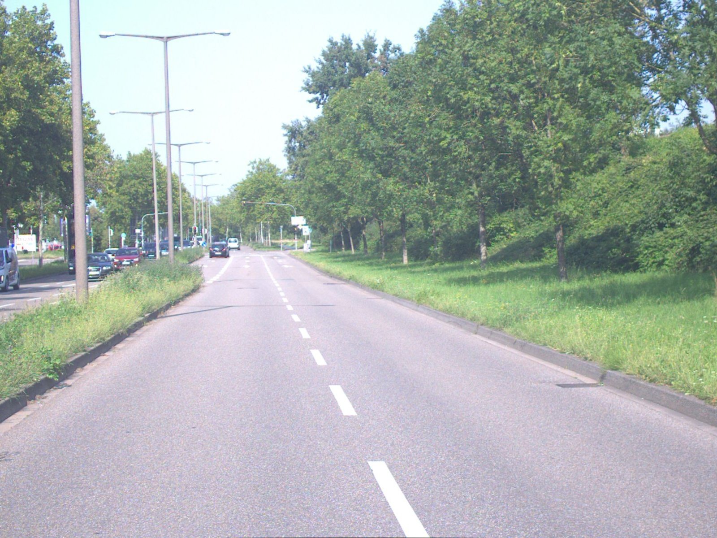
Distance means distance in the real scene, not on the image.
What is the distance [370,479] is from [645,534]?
2432 millimetres

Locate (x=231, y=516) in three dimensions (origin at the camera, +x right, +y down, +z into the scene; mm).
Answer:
(-743, 1437, 8981)

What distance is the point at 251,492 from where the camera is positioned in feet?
32.1

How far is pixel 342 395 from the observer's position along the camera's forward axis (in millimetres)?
16023

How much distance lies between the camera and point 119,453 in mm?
11568

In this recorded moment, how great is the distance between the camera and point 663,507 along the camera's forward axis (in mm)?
9268

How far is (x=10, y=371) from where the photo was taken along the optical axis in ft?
48.9

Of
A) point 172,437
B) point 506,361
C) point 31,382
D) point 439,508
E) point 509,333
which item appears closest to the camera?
point 439,508

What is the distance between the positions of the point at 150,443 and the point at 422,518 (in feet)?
13.0

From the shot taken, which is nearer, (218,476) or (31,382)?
(218,476)

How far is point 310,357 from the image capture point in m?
21.3

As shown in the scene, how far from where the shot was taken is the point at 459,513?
8.88 m

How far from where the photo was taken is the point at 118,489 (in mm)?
9898

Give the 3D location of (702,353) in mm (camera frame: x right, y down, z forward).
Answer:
(3518, 860, 15717)

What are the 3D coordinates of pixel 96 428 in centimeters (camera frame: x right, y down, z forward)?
(-225, 136, 1316)

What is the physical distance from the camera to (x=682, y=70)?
25.8 meters

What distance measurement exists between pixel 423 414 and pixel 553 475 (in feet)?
12.5

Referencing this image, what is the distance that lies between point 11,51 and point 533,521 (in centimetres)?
7271

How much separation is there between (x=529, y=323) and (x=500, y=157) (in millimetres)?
19377

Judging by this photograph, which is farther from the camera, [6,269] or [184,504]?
[6,269]

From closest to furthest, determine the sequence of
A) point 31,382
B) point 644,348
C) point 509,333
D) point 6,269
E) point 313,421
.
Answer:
point 313,421
point 31,382
point 644,348
point 509,333
point 6,269

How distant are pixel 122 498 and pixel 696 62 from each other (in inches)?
675

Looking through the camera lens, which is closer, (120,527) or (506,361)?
(120,527)
